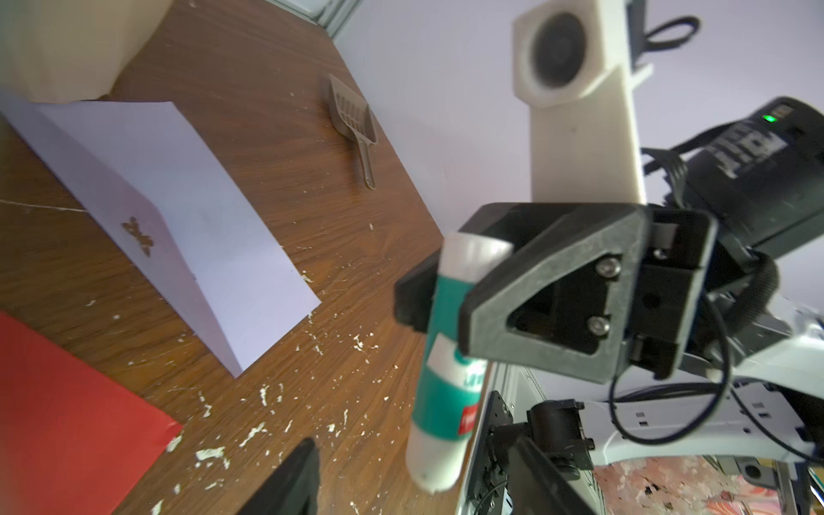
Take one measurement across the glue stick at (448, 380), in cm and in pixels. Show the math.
Physical span ≈ 8.7 cm
Edge pixels: (424, 490), (480, 235)
Span in the image = √((480 − 424)² + (490 − 235)²) = 261 px
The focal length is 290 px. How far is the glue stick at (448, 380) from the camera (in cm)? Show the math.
Distance = focal length × physical span / span in the image = 290 × 8.7 / 261 = 9.7 cm
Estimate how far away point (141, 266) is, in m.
0.207
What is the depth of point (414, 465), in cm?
10.5
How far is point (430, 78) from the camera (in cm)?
55.6
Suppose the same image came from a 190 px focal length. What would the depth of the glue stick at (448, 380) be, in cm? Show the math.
Distance = focal length × physical span / span in the image = 190 × 8.7 / 261 = 6.3 cm
